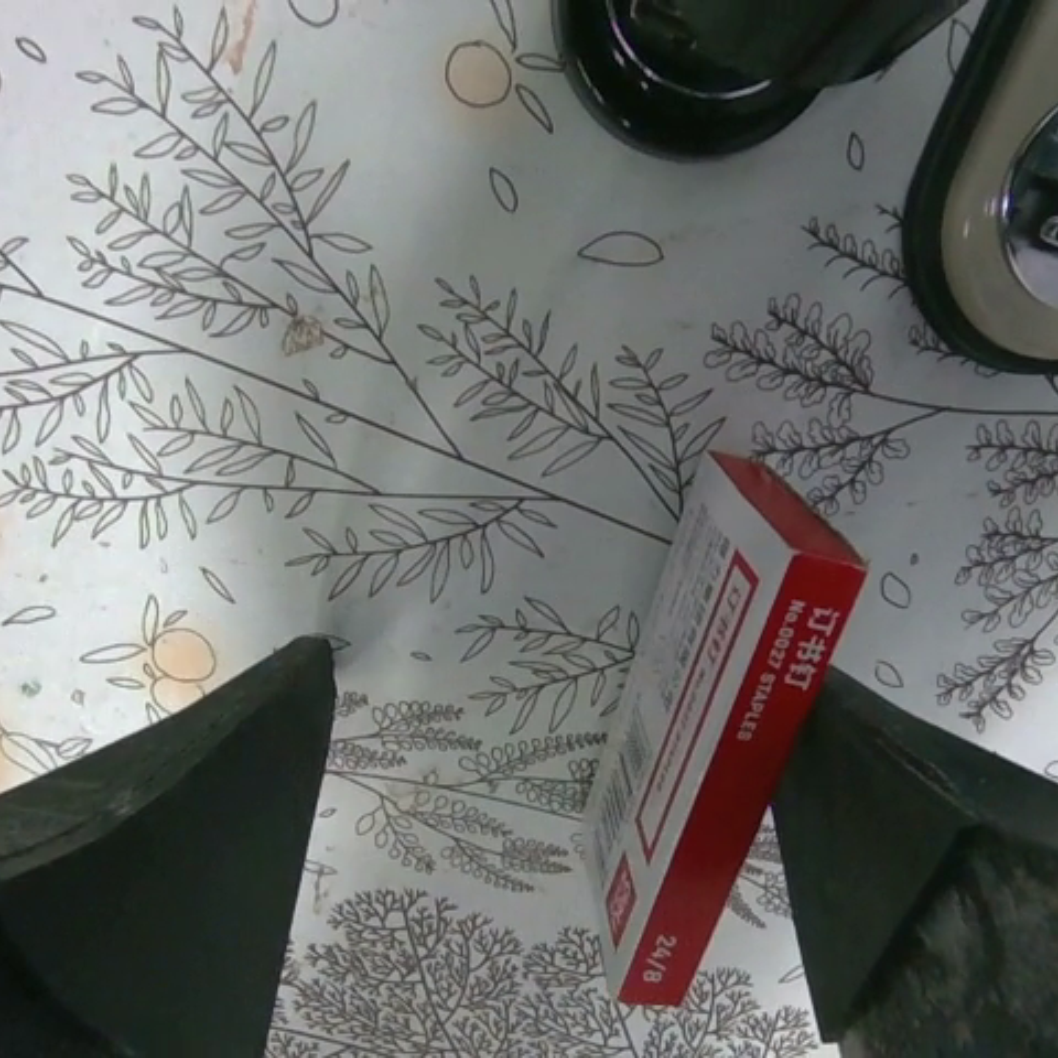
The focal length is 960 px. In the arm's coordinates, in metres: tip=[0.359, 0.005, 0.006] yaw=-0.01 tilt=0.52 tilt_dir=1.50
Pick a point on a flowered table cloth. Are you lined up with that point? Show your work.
Flowered table cloth: at (177, 336)
Where the gripper would land: (541, 645)
Offset right in the picture ~ -0.051 m
Offset up in the picture ~ 0.050 m
Picture right, in the arm's axes = (cos(yaw), sin(yaw)) = (cos(-0.01), sin(-0.01)) = (1.000, -0.010)
Picture up, in the arm's axes = (-sin(yaw), cos(yaw)) = (0.010, 1.000)
Move = offset right * picture right + offset up * picture up = -0.051 * (1.000, -0.010) + 0.050 * (0.010, 1.000) = (-0.050, 0.051) m
New position = tip + move = (0.359, 0.005) + (-0.050, 0.051) = (0.309, 0.056) m
Distance to move = sqrt((-0.050)**2 + 0.051**2) = 0.071 m
Lined up (within 0.02 m)? 0.071 >= 0.02, so no
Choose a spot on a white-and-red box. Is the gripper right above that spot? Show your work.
White-and-red box: at (761, 578)
Where the gripper would land: (541, 645)
Offset right in the picture ~ 0.025 m
Offset up in the picture ~ 0.026 m
Picture right, in the arm's axes = (cos(yaw), sin(yaw)) = (cos(-0.01), sin(-0.01)) = (1.000, -0.010)
Picture up, in the arm's axes = (-sin(yaw), cos(yaw)) = (0.010, 1.000)
Move = offset right * picture right + offset up * picture up = 0.025 * (1.000, -0.010) + 0.026 * (0.010, 1.000) = (0.025, 0.026) m
New position = tip + move = (0.359, 0.005) + (0.025, 0.026) = (0.384, 0.031) m
Distance to move = sqrt(0.025**2 + 0.026**2) = 0.036 m
Lined up (within 0.02 m)? 0.036 >= 0.02, so no
